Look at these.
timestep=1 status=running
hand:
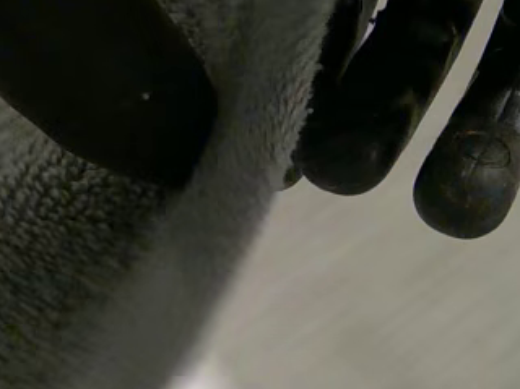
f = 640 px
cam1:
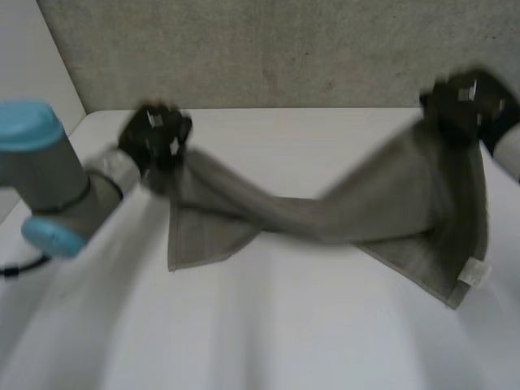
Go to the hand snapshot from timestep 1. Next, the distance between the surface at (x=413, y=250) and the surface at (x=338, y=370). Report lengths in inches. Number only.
5.3
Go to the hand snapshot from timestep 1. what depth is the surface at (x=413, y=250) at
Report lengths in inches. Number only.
23.1
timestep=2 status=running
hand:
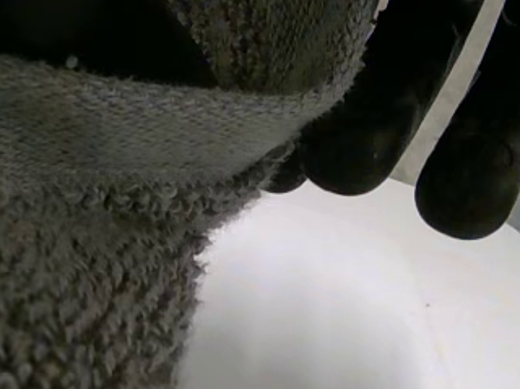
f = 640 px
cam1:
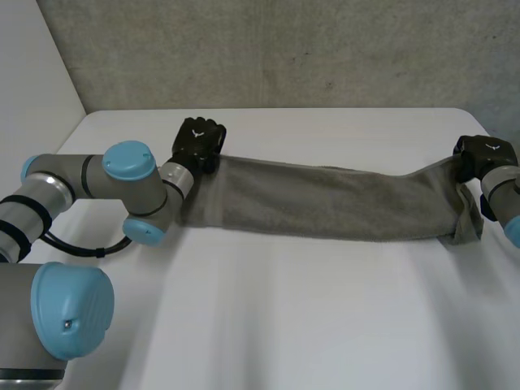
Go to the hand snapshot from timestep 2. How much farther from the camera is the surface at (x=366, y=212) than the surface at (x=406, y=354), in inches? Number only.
7.1
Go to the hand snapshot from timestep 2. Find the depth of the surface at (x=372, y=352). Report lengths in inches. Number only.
9.4
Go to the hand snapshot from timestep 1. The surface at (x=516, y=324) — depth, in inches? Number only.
21.6
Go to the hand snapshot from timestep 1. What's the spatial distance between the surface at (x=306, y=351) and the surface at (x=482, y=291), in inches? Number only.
6.8
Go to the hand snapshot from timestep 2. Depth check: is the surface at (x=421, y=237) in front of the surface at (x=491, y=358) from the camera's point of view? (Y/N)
N
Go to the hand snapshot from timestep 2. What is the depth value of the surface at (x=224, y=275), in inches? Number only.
10.6
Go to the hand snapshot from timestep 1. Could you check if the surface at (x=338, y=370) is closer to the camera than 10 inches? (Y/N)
N
